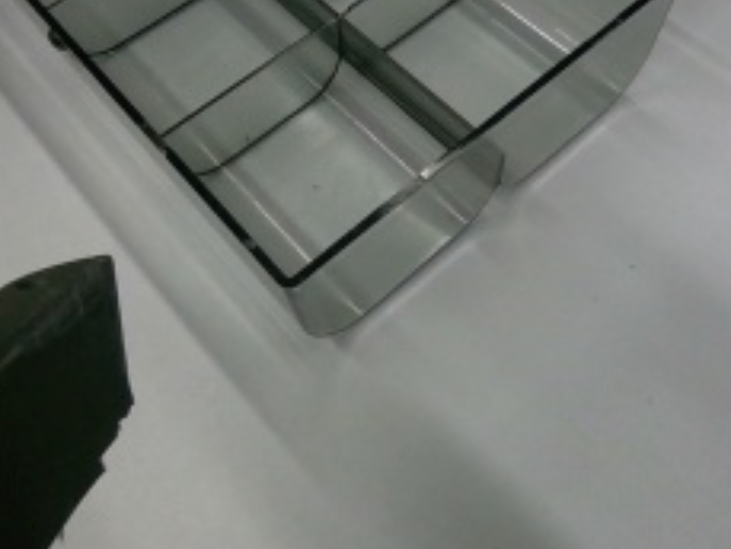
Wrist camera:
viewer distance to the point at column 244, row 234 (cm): 13.7
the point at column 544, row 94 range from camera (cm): 14.9
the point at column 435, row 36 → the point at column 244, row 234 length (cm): 10.7
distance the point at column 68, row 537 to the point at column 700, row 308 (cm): 15.8
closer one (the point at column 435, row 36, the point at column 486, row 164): point at column 486, row 164
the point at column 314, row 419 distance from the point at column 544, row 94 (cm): 9.2
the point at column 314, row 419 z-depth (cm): 16.7
